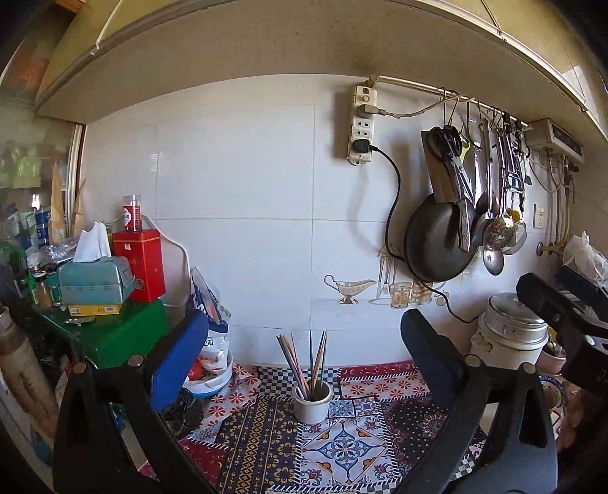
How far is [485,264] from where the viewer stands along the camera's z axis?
1.611 feet

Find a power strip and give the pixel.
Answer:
[361,125]

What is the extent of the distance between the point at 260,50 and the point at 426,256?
605mm

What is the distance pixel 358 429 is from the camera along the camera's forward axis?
41.7 centimetres

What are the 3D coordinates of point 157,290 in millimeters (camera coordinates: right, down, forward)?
(-412, 129, 554)

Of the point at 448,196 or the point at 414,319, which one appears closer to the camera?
the point at 414,319

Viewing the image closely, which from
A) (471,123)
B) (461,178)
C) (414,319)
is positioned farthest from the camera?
(471,123)

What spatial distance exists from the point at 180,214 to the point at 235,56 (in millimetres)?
429

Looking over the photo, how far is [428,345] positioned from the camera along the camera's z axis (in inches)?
3.17

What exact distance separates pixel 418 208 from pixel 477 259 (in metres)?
0.295

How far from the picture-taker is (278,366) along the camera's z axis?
2.036 ft

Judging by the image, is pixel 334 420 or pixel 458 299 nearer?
pixel 334 420

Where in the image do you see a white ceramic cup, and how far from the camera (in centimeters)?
(312, 404), 42.0 centimeters

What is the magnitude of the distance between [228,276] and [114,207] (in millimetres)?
460

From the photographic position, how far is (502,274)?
22.16 inches

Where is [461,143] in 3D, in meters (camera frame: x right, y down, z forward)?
(0.363, -0.234, 0.413)

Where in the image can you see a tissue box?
[95,281]

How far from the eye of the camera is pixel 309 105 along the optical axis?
0.505 m

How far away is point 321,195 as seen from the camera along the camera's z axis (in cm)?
54.4

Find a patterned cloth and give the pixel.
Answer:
(342, 448)

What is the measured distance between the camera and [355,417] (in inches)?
18.08
